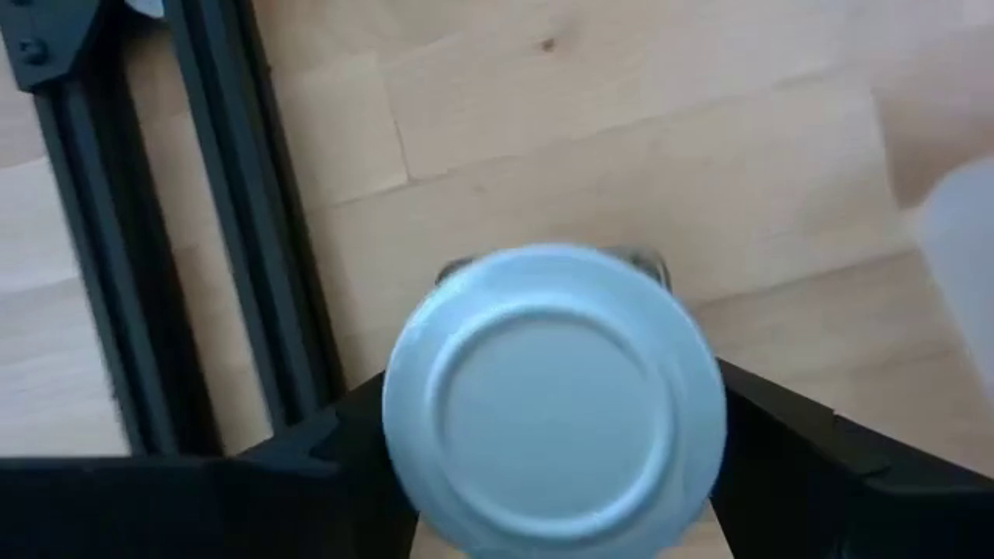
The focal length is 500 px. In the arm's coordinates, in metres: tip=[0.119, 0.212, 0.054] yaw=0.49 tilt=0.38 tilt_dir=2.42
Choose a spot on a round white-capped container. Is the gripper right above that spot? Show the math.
Round white-capped container: at (553, 420)
Where the gripper would land: (547, 372)
Offset right in the picture ≈ 0.003 m
Offset up in the picture ≈ 0.002 m
Picture right, in the arm's axes = (cos(yaw), sin(yaw)) = (cos(0.49), sin(0.49)) = (0.882, 0.471)
Picture up, in the arm's axes = (-sin(yaw), cos(yaw)) = (-0.471, 0.882)
Move = offset right · picture right + offset up · picture up = 0.003 · (0.882, 0.471) + 0.002 · (-0.471, 0.882) = (0.002, 0.003) m
Target = tip + move = (0.119, 0.212) + (0.002, 0.003) = (0.121, 0.215) m
Distance to move = √(0.002² + 0.003²) = 0.004 m
Lined up (within 0.02 m)? 0.004 < 0.02, so yes
